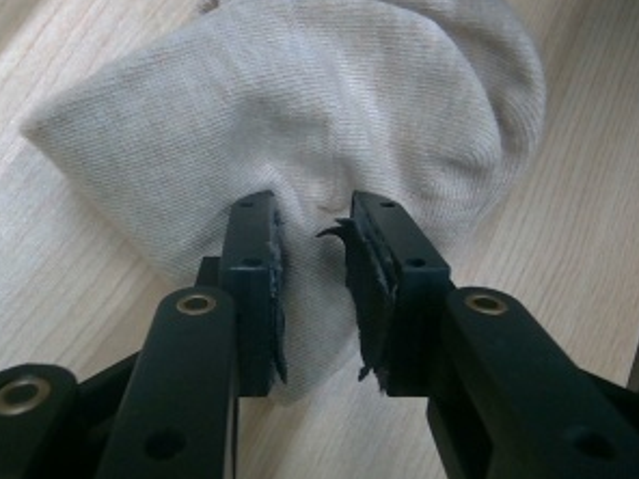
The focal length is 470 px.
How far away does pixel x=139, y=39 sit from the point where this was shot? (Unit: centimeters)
12.2 cm or so.

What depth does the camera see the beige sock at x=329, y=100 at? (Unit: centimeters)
10.8 cm.

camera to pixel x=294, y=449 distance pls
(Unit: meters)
Roughly 0.112 m.

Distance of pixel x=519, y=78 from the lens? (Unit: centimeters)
Estimated at 12.5 cm.

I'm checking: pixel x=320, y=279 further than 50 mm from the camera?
Yes.

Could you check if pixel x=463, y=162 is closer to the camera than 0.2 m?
Yes.

